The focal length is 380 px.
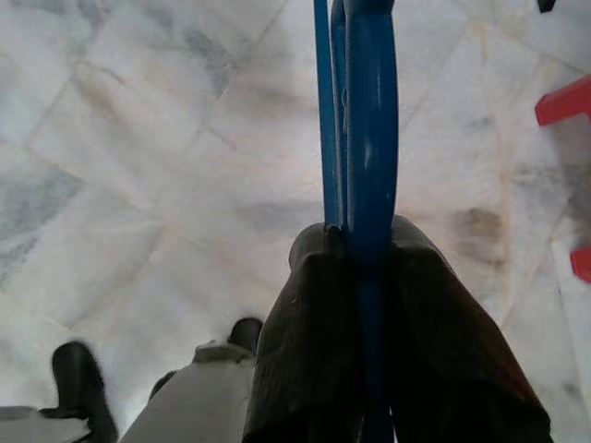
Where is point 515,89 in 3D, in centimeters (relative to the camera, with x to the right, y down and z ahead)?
(41.0, -23.5, 69.4)

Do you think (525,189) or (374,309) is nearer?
(374,309)

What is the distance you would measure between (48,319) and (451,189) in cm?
75.4

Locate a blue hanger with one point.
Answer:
(355,139)

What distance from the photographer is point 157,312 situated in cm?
65.0

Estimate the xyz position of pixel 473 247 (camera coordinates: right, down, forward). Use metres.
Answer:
(0.316, 0.057, 0.664)

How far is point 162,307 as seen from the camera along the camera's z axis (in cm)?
65.1

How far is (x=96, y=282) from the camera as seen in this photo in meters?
0.659

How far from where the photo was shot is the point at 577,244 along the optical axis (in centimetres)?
66.3

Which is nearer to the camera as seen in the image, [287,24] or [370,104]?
[370,104]

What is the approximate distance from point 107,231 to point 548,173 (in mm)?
806

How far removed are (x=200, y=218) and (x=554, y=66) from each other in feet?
2.345

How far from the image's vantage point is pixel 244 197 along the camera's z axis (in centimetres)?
67.3

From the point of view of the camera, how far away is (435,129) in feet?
2.253

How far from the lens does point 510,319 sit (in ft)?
2.137

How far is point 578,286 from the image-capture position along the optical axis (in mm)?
655

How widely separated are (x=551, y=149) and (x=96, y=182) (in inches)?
33.00
